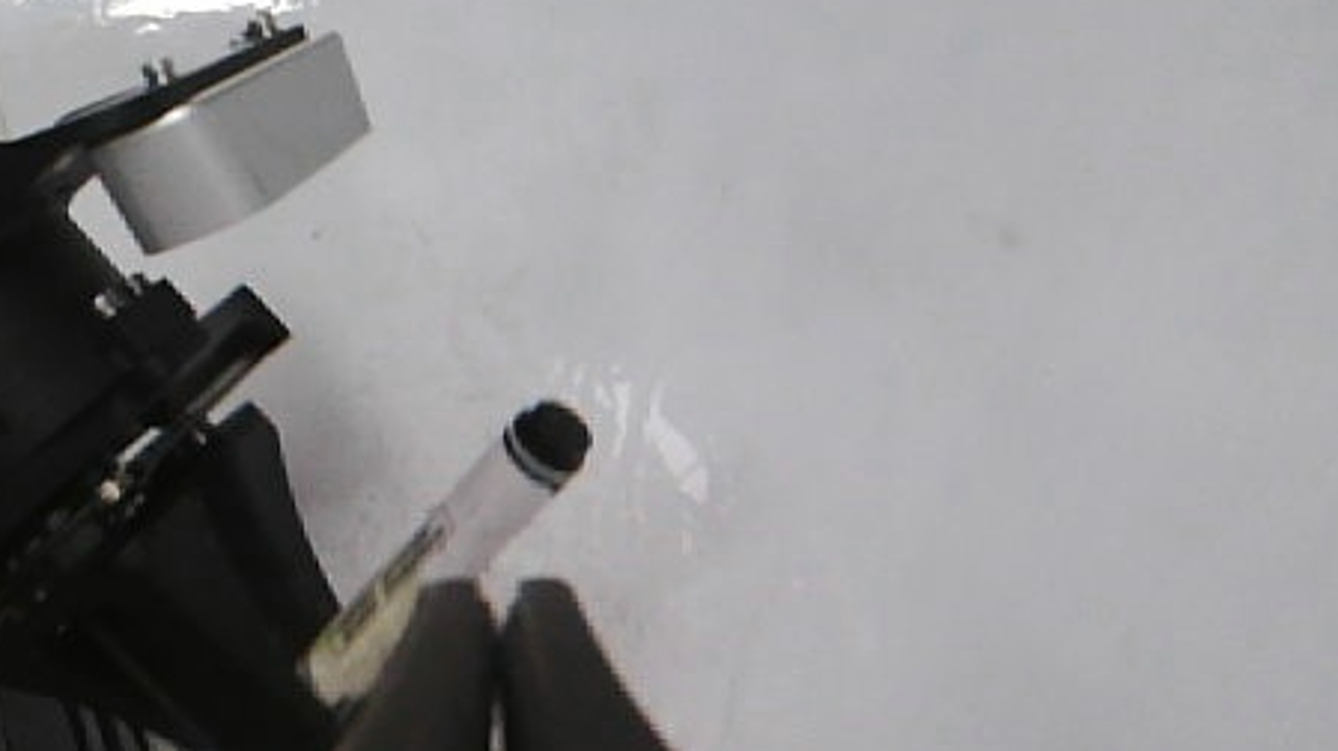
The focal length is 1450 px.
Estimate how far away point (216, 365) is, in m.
0.304
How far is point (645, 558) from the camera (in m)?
0.361
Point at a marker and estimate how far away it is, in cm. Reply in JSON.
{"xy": [543, 448], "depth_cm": 28.9}
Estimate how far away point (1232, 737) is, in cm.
28.0
